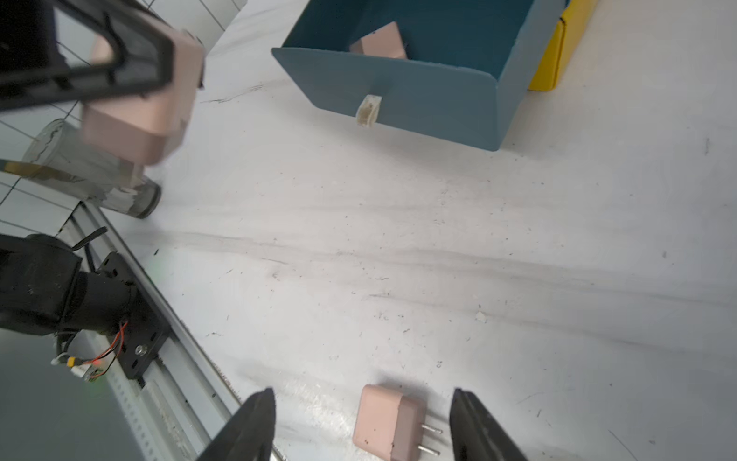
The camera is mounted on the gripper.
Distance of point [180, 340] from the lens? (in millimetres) 362 mm
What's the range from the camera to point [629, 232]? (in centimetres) 23.5 cm
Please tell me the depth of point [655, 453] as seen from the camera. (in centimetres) 18.9 cm
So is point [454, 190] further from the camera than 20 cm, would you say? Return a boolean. true
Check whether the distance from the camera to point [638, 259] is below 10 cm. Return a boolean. false
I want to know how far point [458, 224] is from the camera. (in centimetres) 28.7 cm
